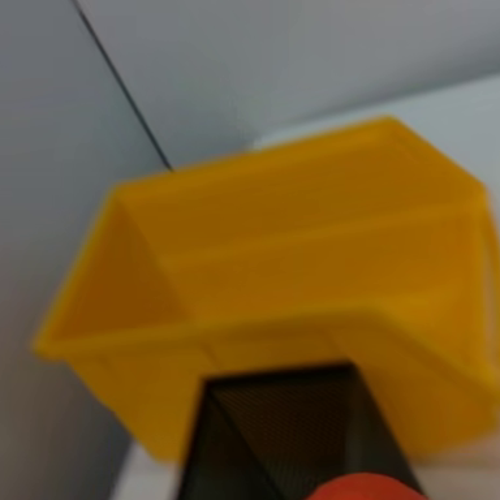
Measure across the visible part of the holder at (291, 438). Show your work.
Physical span ≈ 8.7 cm
Edges: (186, 463), (394, 439)
Span in pixels = sqrt((394 - 186)^2 + (463 - 439)^2) = 209 px
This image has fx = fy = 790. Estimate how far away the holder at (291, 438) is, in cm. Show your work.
Distance from the camera = focal length * physical span / span in pixels = 790 * 8.7 / 209 = 32.9 cm
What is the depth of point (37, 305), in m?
0.539
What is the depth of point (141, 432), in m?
0.453
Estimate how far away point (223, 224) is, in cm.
49.0
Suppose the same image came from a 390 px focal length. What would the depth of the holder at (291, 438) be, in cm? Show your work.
Distance from the camera = focal length * physical span / span in pixels = 390 * 8.7 / 209 = 16.2 cm
